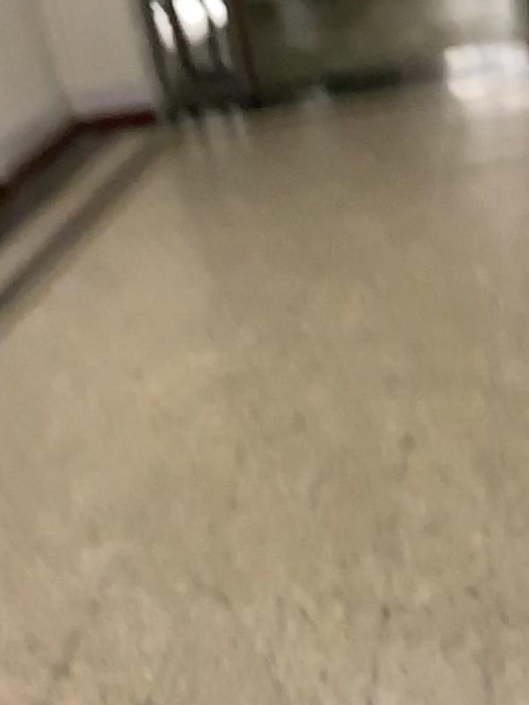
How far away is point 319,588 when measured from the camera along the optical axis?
2748 millimetres

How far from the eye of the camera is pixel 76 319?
176 inches

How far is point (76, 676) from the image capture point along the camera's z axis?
262 cm

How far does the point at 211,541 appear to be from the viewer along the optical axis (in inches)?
120

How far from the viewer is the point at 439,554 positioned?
280 cm

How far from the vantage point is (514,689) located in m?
2.31

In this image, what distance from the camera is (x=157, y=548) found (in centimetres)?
306
